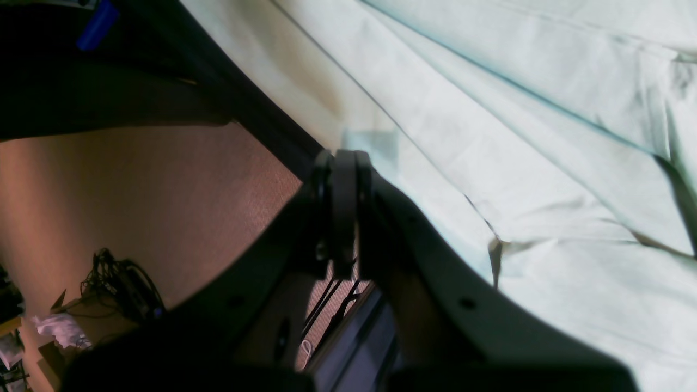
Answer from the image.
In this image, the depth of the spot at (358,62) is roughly 176 millimetres.
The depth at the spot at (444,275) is 64 millimetres.
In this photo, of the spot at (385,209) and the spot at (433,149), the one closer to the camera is the spot at (385,209).
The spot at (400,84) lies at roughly 170 millimetres from the camera.
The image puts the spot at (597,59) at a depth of 134 millimetres.
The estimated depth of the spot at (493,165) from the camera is 163 millimetres.
